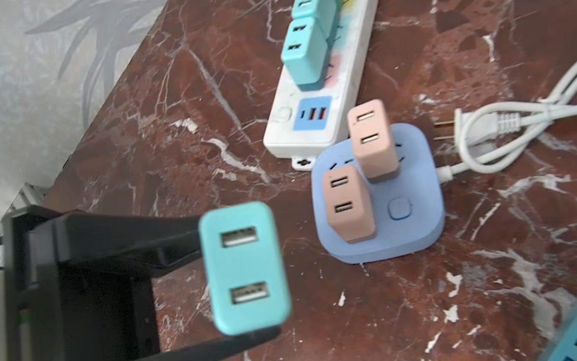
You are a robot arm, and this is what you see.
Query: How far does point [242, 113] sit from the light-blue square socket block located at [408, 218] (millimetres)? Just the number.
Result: 244
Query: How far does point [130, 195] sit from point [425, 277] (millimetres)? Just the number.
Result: 385
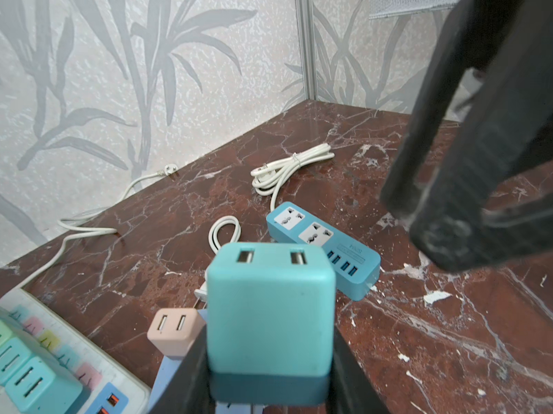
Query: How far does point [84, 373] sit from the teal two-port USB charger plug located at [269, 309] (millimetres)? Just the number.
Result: 275
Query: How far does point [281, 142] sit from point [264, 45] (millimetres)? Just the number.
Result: 290
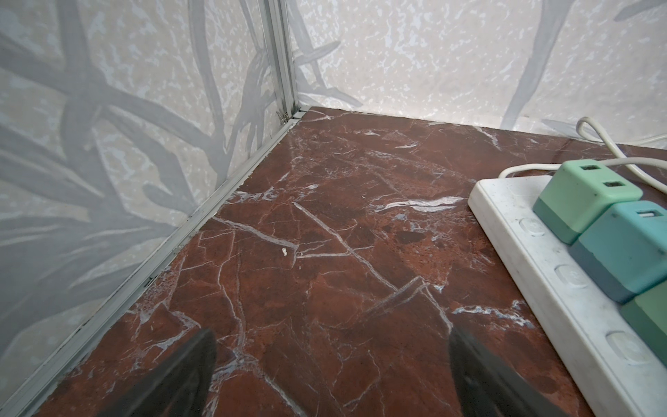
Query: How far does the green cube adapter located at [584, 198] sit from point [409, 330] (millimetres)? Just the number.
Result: 148
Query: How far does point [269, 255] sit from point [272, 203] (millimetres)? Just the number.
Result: 66
